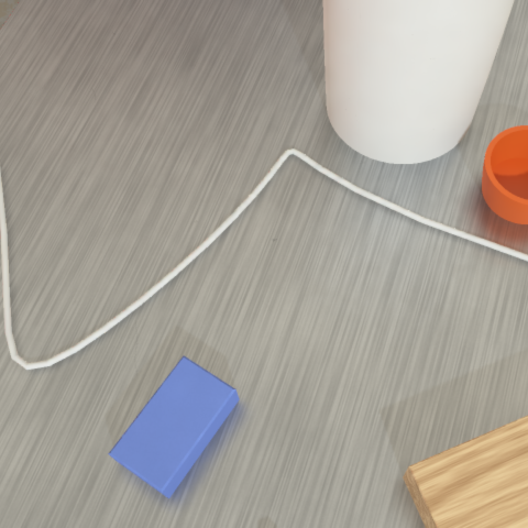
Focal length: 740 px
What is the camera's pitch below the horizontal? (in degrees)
63°.
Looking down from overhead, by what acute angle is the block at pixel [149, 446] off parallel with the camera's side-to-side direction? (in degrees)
55°.
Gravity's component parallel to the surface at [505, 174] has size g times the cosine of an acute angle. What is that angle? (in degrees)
90°.
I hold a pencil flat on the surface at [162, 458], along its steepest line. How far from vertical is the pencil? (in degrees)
90°.
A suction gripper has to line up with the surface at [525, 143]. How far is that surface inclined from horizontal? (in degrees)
82°.
